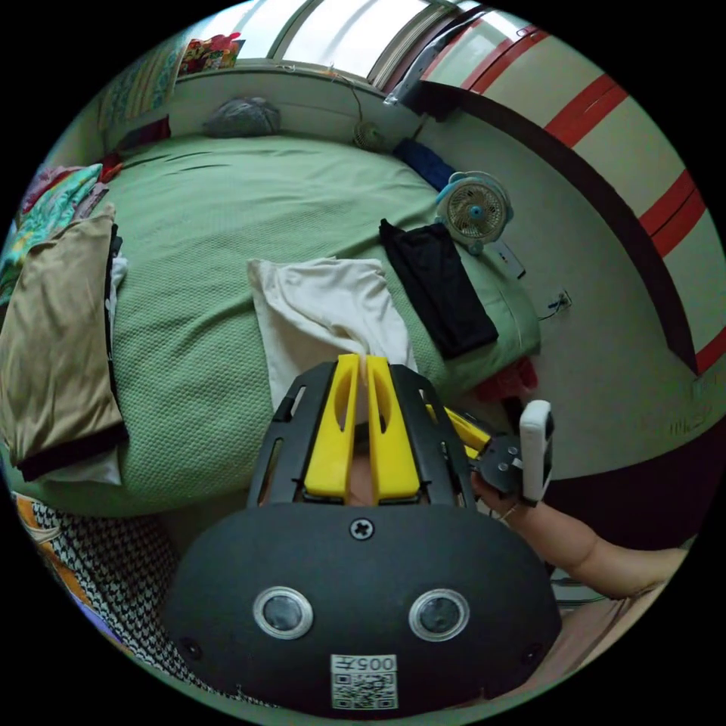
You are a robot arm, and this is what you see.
[request] Point 540,347 — depth? In millimetres, please. Just the number.
[reply] 870
[request] Checking: how far is point 432,308 from my camera right now? In millimetres, please. Just the number.
[reply] 464
[request] If I'm looking through this camera, how far away is point 201,497? In millimetres, please. Just the number.
[reply] 231
[request] how far away is point 490,274 from point 487,255
In millimetres, please. Just the number.
[reply] 155
[request] How far from the camera would you say point 490,274 is? In millimetres, please. Just the number.
[reply] 751
[request] Please determine how far apart point 523,299 and point 201,497 are. In millimetres, please. Just the number.
[reply] 1305
[request] depth from camera for point 523,299
In millimetres, please. Just the number.
[reply] 838
[request] Find the depth of point 500,304. In millimetres, please. Just the number.
[reply] 687
